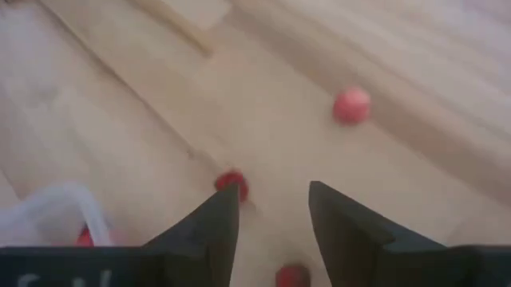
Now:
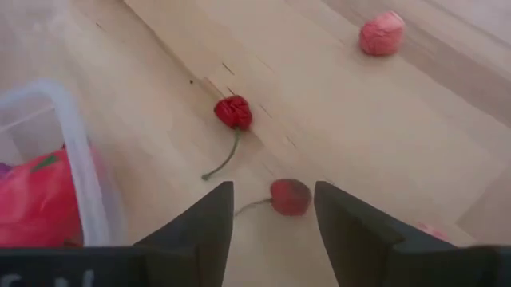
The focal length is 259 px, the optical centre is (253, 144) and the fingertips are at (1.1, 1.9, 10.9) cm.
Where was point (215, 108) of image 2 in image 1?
[216, 182]
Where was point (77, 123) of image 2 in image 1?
[95, 208]
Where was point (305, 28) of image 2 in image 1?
[286, 99]
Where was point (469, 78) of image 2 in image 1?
[425, 140]
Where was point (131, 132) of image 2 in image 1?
[141, 207]
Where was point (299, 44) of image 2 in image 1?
[282, 115]
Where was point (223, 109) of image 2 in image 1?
[223, 185]
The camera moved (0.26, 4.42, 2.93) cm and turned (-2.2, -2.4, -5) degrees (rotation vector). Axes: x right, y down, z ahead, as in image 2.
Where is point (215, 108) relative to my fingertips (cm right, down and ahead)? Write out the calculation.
In image 1: (216, 182)
Lens distortion: small
Without the rotation = (216, 182) rotated by (2.2, 2.4, 5) degrees = (224, 169)
Parallax in y = 169 - 108 = 61 px
Pixels from centre = 169 - 144 = 25 px
Depth = (focal length * move down - pixels from centre * move ahead) / parallax = (259 * 4.42 - 25 * 2.93) / 61 = (1144.78 - 73.25) / 61 = 1071.53 / 61 = 17.6 cm
Right of the camera = (x - centre x) * depth / focal length = (215 - 253) * 17.6 / 259 = -2.6 cm
Down from the camera = (y - centre y) * depth / focal length = (108 - 144) * 17.6 / 259 = -2.4 cm
From the fingertips = (right, down, depth) - fingertips = (-2.6, -2.4, 17.6) - (1.1, 1.9, 10.9) = (-3.7, -4.3, 6.7) cm
Between the fingers? no
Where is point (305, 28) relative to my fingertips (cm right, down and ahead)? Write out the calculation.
In image 1: (286, 99)
Lens distortion: small
Without the rotation = (286, 99) rotated by (2.2, 2.4, 5) degrees = (302, 92)
Parallax in y = 92 - 28 = 64 px
Pixels from centre = 92 - 144 = -52 px
Depth = (focal length * move down - pixels from centre * move ahead) / parallax = (259 * 4.42 - (-52) * 2.93) / 64 = (1144.78 - (-152.36)) / 64 = 1297.14 / 64 = 20.3 cm
Right of the camera ~ 4.1 cm
Down from the camera ~ -9.2 cm
From the fingertips = (right, down, depth) - fingertips = (4.1, -9.2, 20.3) - (1.1, 1.9, 10.9) = (3.0, -11.1, 9.4) cm
Between the fingers? no
